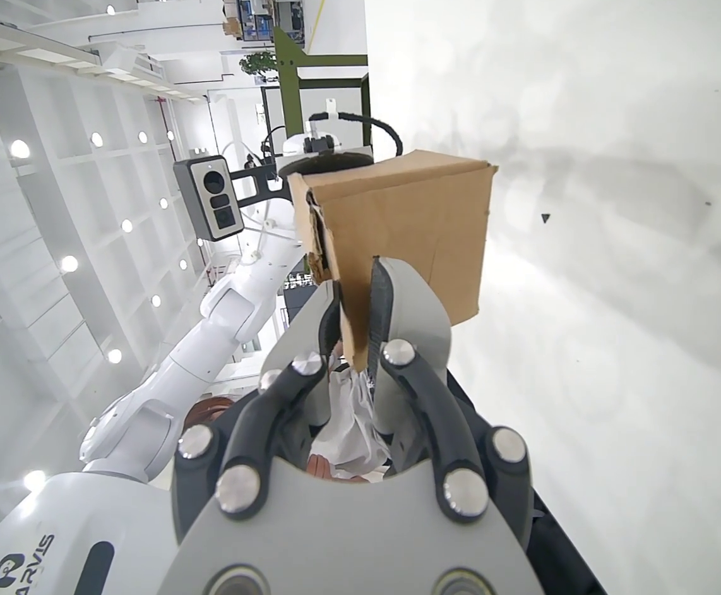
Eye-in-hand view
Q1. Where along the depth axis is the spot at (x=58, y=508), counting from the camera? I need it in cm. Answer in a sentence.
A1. The z-distance from the camera to the spot at (x=58, y=508) is 31 cm.

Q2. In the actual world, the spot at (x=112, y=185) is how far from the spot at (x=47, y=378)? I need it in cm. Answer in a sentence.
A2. Taking depth into account, the spot at (x=112, y=185) and the spot at (x=47, y=378) are 324 cm apart.

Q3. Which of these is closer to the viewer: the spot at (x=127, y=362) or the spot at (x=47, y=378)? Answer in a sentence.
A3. Between the spot at (x=127, y=362) and the spot at (x=47, y=378), the lens is nearest to the spot at (x=47, y=378).

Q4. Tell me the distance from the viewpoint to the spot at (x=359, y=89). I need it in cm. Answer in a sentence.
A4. From the lens, the spot at (x=359, y=89) is about 98 cm away.

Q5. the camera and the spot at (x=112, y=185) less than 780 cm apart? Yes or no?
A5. Yes

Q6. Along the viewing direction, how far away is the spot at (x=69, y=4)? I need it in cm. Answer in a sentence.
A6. The spot at (x=69, y=4) has a depth from the camera of 371 cm.

